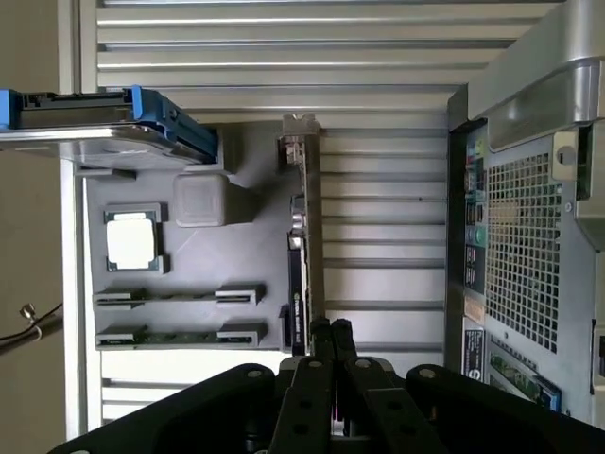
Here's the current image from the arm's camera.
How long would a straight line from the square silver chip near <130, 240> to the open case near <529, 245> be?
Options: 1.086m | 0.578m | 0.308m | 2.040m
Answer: 0.308m
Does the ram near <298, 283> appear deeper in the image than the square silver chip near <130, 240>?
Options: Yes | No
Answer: No
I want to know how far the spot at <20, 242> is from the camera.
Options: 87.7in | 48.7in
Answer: 48.7in
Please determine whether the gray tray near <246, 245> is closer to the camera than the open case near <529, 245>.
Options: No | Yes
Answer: No
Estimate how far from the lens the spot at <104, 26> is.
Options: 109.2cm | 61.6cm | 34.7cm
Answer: 34.7cm
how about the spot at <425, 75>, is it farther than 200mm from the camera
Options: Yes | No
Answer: Yes
